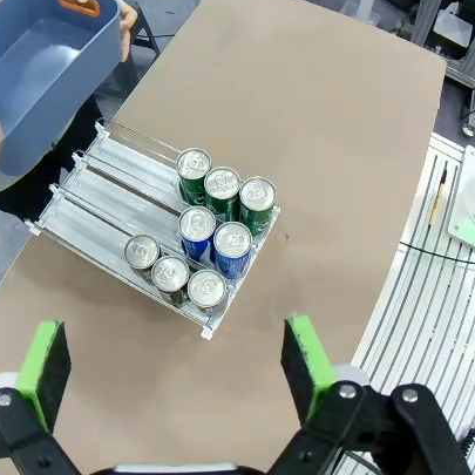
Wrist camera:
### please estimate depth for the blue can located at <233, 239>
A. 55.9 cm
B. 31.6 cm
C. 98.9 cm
A. 55.9 cm

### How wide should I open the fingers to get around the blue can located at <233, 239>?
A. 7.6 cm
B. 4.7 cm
B. 4.7 cm

